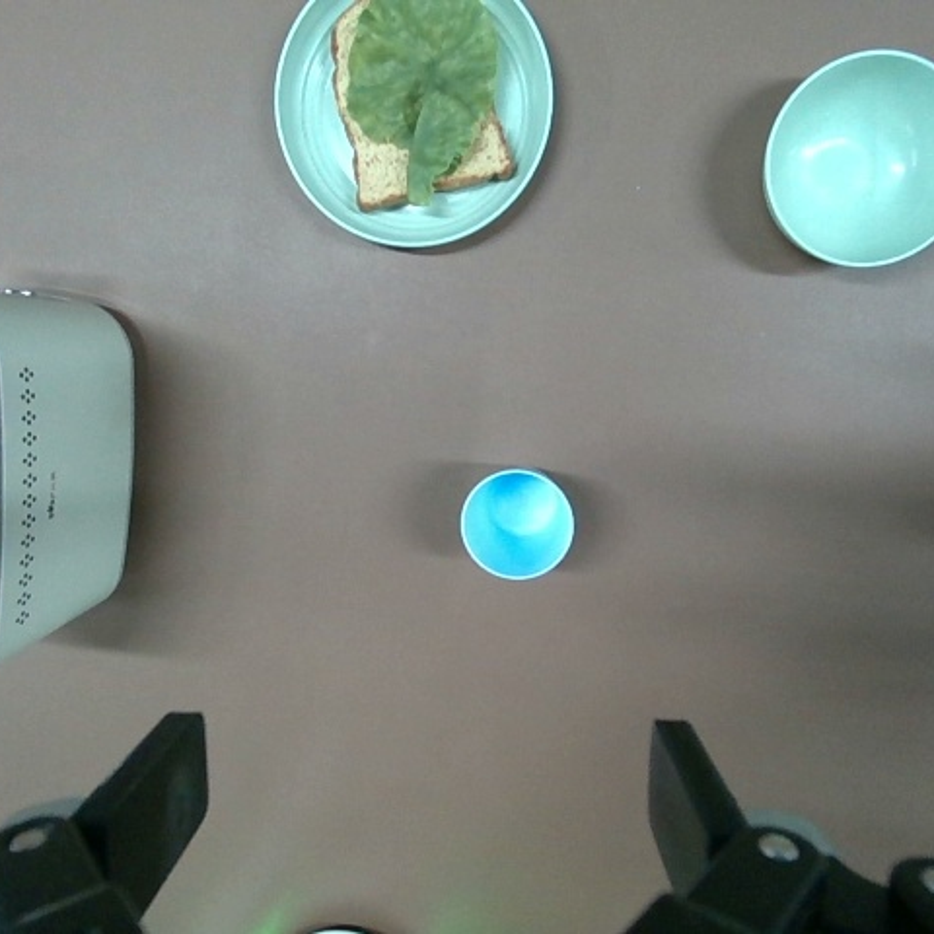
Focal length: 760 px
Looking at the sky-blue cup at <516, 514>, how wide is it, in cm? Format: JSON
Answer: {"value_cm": 8}
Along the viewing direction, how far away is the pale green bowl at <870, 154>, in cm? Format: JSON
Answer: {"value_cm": 53}
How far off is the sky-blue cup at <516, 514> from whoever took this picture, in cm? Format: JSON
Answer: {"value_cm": 60}
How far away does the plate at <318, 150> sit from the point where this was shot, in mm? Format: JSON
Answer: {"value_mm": 556}
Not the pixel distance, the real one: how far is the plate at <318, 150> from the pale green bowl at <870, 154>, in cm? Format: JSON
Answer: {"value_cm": 40}
